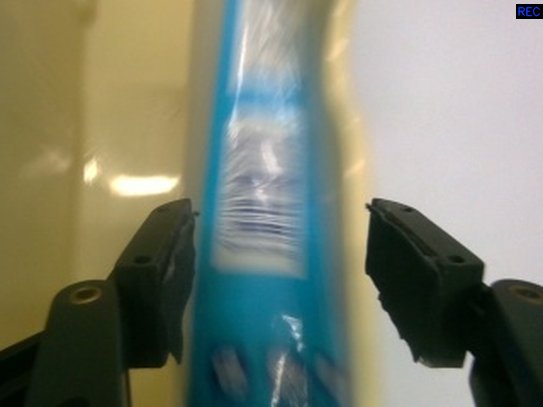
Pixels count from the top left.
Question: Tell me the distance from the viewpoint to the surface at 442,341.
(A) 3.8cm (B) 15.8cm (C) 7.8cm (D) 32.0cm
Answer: C

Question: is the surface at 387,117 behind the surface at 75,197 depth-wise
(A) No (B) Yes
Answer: B

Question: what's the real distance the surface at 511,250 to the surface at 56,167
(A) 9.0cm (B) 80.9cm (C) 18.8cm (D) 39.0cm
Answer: D

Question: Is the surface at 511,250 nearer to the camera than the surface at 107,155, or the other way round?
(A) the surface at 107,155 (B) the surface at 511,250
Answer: A

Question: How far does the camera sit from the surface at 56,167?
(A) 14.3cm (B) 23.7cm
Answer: B

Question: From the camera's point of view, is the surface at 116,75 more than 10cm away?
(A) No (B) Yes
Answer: B

